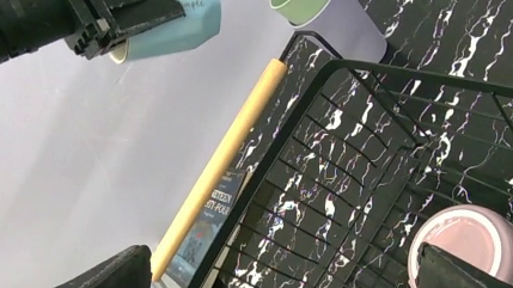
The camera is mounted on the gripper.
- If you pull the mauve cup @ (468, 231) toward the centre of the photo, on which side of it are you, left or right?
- left
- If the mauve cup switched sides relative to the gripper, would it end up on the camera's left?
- yes
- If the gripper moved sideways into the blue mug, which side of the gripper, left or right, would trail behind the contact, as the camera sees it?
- right
